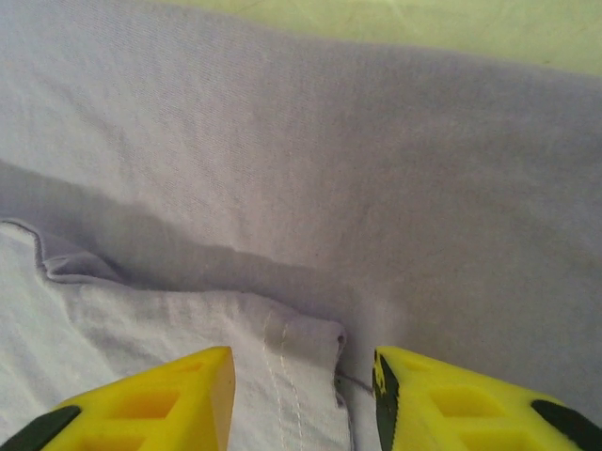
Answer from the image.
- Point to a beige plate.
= No beige plate in this image.
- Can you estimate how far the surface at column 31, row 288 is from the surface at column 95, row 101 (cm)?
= 10.6
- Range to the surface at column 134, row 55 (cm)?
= 12.6
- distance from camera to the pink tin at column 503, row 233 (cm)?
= Not in the image.
